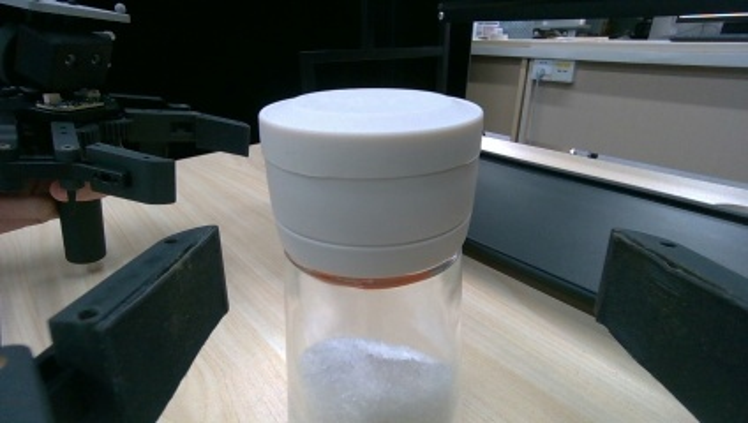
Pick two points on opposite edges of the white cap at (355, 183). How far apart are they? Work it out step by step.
True size ≈ 4.8 cm
Endpoints: (269, 183), (473, 183)
Size in pixels = 473 - 269 = 204 px
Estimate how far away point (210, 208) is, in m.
0.382
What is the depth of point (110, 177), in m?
0.202
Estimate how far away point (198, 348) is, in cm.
8.3
